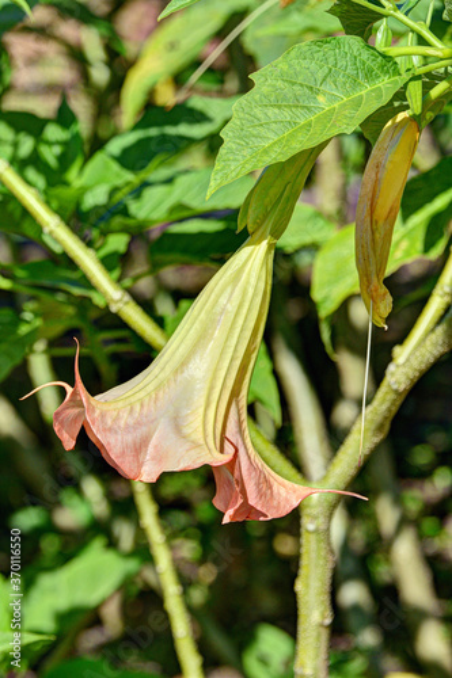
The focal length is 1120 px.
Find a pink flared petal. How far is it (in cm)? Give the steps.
Position in the image: (135, 431)
Edge pixels: (57, 410), (228, 459)
Size in pixels = sqrt((228 - 57)^2 + (459 - 410)^2) = 178 px
Actual size: about 10.4 cm
Depth = focal length * actual size / size in pixels = 1120 * 10.4 / 178 = 65.4 cm
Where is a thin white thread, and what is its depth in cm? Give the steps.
Position in the image: (365, 384)
Edge pixels: (360, 465), (371, 300)
Size in pixels = sqrt((371 - 360)^2 + (465 - 300)^2) = 165 px
Actual size: about 10.0 cm
Depth = focal length * actual size / size in pixels = 1120 * 10.0 / 165 = 67.9 cm
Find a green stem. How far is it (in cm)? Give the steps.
Position in the image: (386, 407)
Edge pixels: (325, 509), (449, 315)
Size in pixels = sqrt((449 - 325)^2 + (509 - 315)^2) = 230 px
Actual size: about 15.7 cm
Depth = focal length * actual size / size in pixels = 1120 * 15.7 / 230 = 76.5 cm
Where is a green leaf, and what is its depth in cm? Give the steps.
Position in the image: (304, 103)
Edge pixels: (212, 175), (382, 54)
Size in pixels = sqrt((382 - 212)^2 + (175 - 54)^2) = 209 px
Actual size: about 11.8 cm
Depth = focal length * actual size / size in pixels = 1120 * 11.8 / 209 = 63.2 cm
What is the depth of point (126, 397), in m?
0.670
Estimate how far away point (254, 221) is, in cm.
69.1
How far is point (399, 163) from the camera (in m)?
0.650
